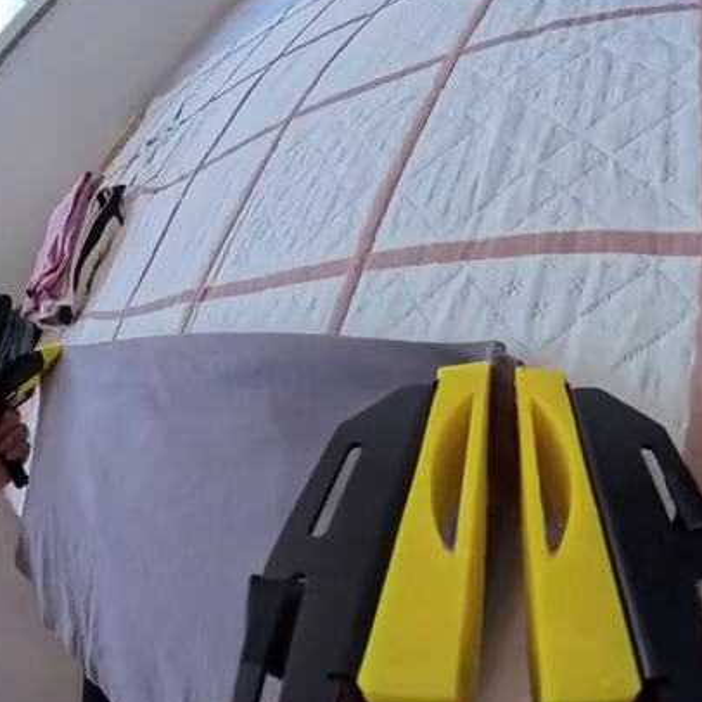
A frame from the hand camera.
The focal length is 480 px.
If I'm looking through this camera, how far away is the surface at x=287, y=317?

approx. 10.8 inches

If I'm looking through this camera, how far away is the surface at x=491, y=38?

approx. 11.4 inches

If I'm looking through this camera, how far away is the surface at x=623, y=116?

approx. 7.3 inches

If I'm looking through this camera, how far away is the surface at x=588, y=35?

approx. 9.1 inches

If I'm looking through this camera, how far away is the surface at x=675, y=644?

approx. 1.9 inches

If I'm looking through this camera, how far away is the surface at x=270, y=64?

approx. 23.5 inches

